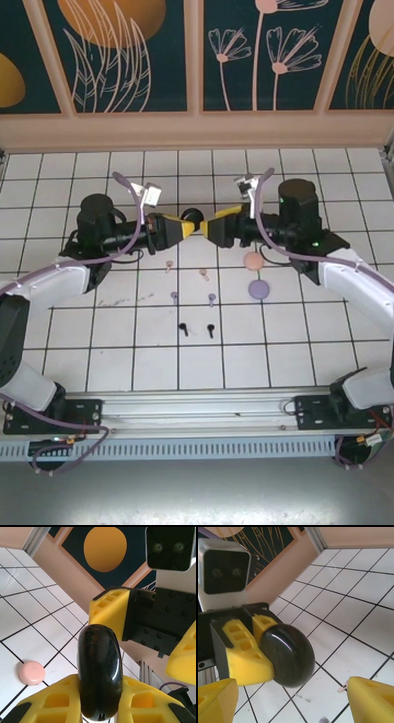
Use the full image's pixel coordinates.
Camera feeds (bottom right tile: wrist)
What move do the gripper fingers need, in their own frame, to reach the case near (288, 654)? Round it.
0 cm left, 1 cm up, 2 cm forward
